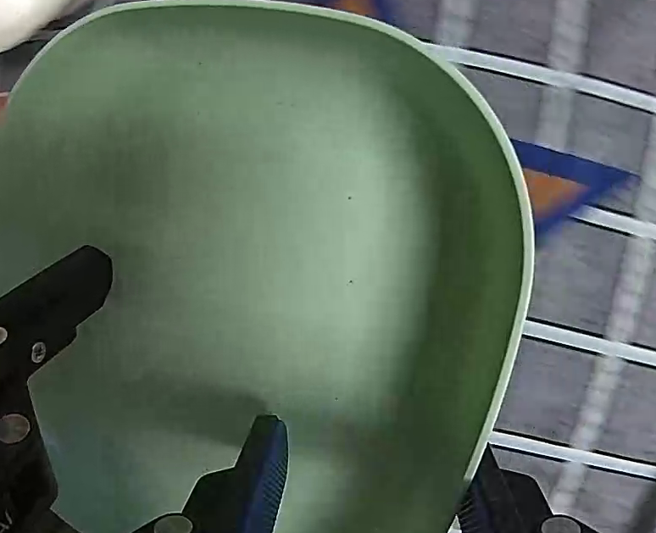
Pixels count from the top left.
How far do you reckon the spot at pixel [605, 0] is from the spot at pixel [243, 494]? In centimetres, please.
A straight line from the spot at pixel [605, 0] to the spot at pixel [243, 494] would be 27.4 cm long.
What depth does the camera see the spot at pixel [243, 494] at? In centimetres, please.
The spot at pixel [243, 494] lies at roughly 9.0 cm from the camera.
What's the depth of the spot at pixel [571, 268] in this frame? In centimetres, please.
The z-distance from the camera to the spot at pixel [571, 268] is 24.2 cm.
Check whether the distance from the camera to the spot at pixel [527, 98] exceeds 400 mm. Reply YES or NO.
NO
